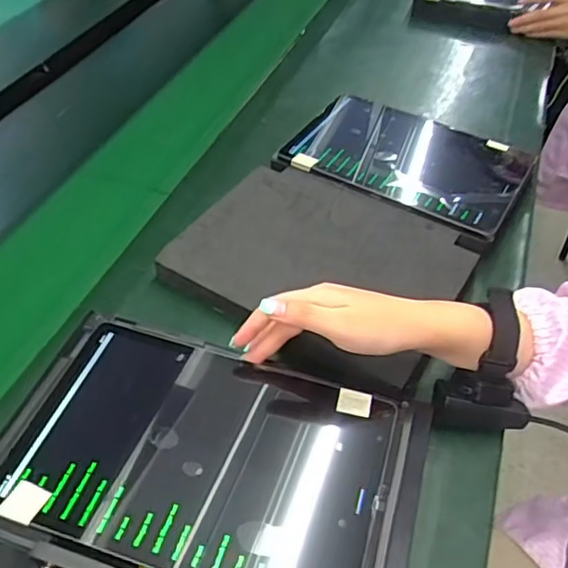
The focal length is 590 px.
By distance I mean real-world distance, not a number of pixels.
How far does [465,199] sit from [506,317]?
0.221m

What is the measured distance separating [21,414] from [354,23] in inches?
37.16

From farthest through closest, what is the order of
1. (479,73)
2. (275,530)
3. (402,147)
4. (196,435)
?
(479,73) → (402,147) → (196,435) → (275,530)

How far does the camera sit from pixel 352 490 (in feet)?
1.330

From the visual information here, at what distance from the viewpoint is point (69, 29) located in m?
1.202

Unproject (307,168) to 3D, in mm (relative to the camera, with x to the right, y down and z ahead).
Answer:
(27, -133, 675)

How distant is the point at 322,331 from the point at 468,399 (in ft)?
0.442

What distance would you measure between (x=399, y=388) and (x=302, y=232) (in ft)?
0.670

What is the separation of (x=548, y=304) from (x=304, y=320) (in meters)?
0.199

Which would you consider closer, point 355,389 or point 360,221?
point 355,389

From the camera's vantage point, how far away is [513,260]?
60.9 cm

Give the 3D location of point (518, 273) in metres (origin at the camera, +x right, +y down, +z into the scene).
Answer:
(0.238, -0.011, 0.599)

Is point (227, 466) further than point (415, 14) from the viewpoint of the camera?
No

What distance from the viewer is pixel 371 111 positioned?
0.760 metres

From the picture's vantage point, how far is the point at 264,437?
0.425 m

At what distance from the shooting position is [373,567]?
0.372 meters

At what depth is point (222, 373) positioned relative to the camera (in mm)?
464

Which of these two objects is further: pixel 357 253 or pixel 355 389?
pixel 357 253

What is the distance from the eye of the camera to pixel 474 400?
45.9cm

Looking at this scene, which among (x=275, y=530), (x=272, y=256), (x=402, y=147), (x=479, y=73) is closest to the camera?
(x=275, y=530)

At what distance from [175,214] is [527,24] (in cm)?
78.7

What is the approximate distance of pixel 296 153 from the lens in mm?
689

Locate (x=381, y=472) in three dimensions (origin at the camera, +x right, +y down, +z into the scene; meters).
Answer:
(0.069, 0.133, 0.416)
